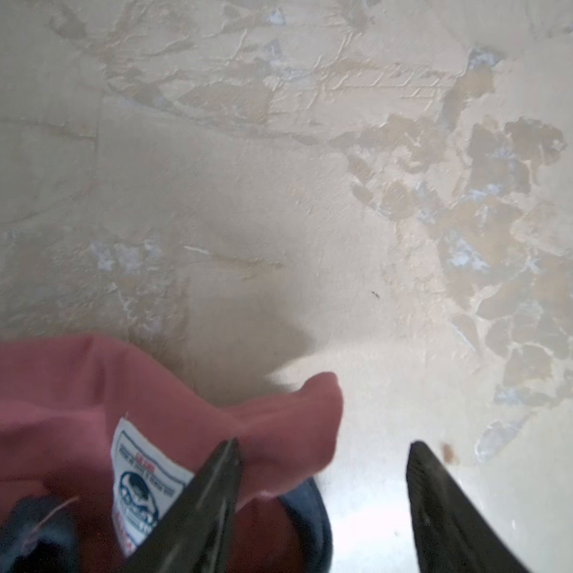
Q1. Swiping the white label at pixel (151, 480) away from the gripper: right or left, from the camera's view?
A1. Left

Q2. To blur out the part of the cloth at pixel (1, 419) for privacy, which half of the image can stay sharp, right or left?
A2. Right

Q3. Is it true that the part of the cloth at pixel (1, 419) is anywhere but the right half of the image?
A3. Yes

